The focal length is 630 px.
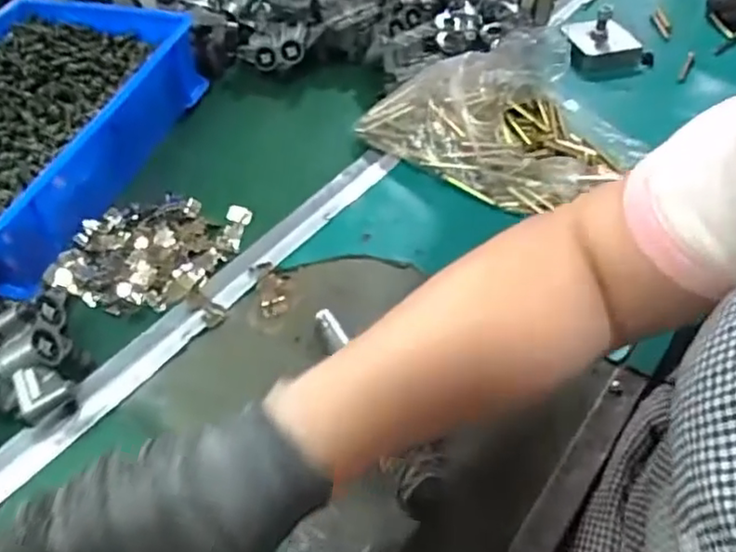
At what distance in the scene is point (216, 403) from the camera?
483 millimetres

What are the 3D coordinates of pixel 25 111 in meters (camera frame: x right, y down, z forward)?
(-0.371, -0.177, 0.643)

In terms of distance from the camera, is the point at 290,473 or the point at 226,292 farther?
the point at 226,292

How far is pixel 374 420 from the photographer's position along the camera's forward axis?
286mm

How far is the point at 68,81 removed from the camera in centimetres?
66.4

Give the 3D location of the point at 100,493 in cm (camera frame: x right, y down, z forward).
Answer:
(-10.4, 8.3, 24.6)

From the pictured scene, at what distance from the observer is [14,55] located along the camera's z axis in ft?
2.205

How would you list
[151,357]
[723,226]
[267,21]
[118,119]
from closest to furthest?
[723,226]
[151,357]
[118,119]
[267,21]

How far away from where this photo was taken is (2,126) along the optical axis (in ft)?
2.033

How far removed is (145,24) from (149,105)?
120 mm

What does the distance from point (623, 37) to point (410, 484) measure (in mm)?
605

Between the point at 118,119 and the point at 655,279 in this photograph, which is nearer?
the point at 655,279

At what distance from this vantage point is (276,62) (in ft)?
2.484

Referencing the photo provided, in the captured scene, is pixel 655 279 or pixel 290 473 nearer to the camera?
pixel 290 473

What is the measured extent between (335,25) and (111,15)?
10.68 inches

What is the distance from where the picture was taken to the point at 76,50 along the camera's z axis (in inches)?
27.07

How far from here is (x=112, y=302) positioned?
532 millimetres

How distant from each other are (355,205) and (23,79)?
405 mm

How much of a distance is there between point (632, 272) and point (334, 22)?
0.573m

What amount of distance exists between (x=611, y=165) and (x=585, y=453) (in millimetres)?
293

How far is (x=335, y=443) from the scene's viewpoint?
276mm

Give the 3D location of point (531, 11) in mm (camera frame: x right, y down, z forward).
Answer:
(189, -309, 728)

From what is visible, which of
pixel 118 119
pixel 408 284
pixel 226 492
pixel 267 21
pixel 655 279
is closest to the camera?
pixel 226 492
